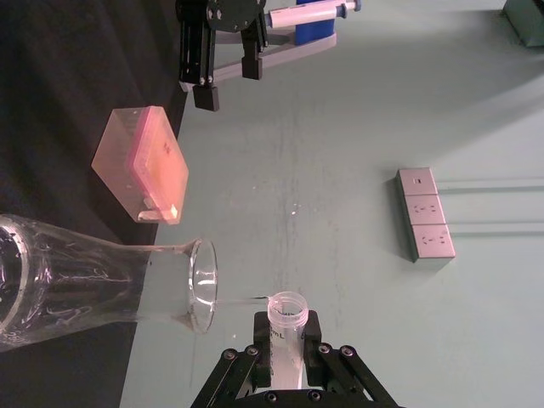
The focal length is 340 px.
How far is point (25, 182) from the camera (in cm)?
24.1
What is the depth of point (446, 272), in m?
0.788
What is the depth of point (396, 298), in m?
0.762
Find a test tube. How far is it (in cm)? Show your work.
Pixel: (287, 306)
Endpoints: (270, 340), (303, 340)
Size in pixels = 303 - 270 = 33 px
True size ≈ 1.4 cm
Distance from the camera = focal length · true size / size in pixels = 340 · 1.4 / 33 = 14.4 cm
